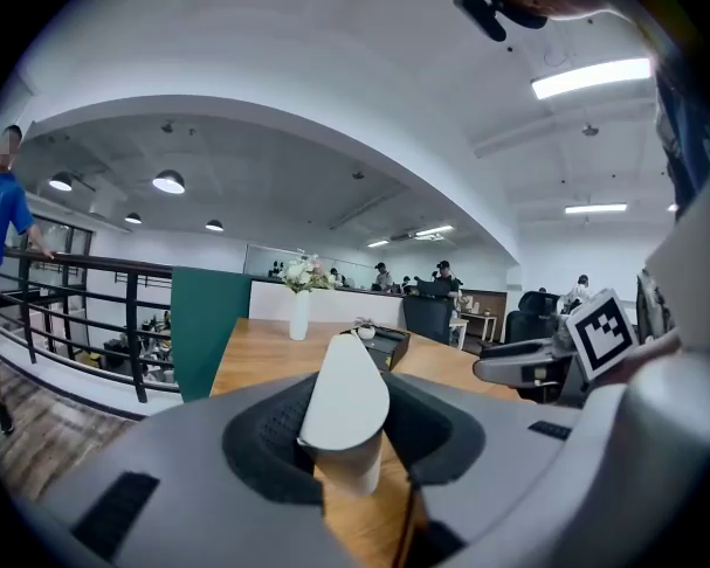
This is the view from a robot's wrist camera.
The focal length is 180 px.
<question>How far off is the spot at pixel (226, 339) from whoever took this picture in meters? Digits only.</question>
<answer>0.81</answer>
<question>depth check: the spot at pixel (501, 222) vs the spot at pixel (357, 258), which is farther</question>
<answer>spot at pixel (357, 258)</answer>
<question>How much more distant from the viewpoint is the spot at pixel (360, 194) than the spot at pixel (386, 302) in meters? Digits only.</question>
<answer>2.69</answer>
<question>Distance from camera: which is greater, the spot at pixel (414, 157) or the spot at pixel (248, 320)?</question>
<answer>spot at pixel (414, 157)</answer>
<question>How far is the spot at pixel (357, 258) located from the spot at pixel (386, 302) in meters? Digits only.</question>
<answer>4.88</answer>
